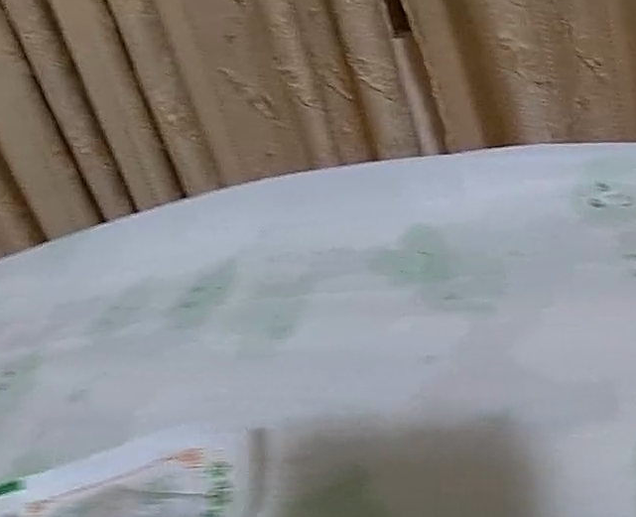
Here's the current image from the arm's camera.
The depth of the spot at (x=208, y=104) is 85.2 cm.
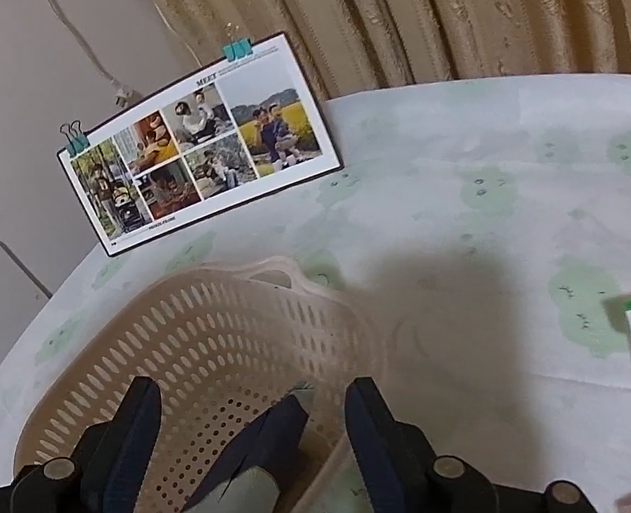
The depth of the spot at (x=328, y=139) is 38.8 cm.
